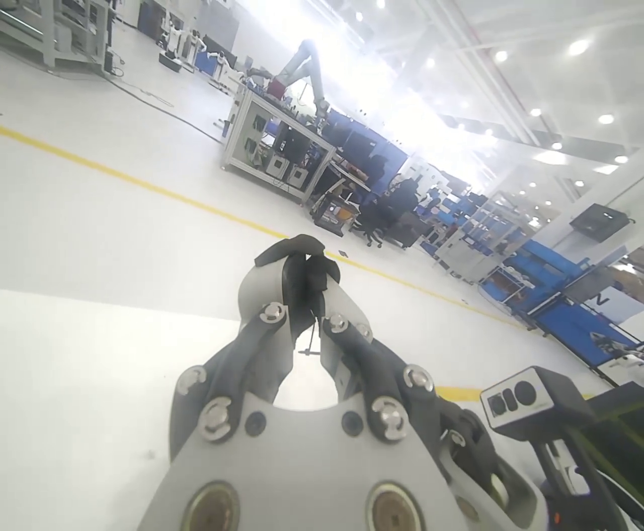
[request] Estimate depth: pixel <160, 448>.
[reply] 0.24 m
[request] Length of the straight line joining pixel <175, 346> and pixel <486, 38>?
[reply] 9.52 m
[request] I'm checking: pixel <419, 217> further than 2 m from the camera? (Y/N)
[reply] Y
[request] Work out how far pixel <175, 346> is from the camera's viewpoint.
[reply] 0.33 m
[request] Please compute the straight-line distance between pixel <493, 146> and pixel <160, 448>.
[reply] 10.34 m
[request] Identify the one closer to the camera: pixel <272, 164> or pixel <486, 38>.
[reply] pixel <272, 164>
[request] Between pixel <508, 131> and pixel <419, 217>, what's the distance?
[reply] 6.01 m
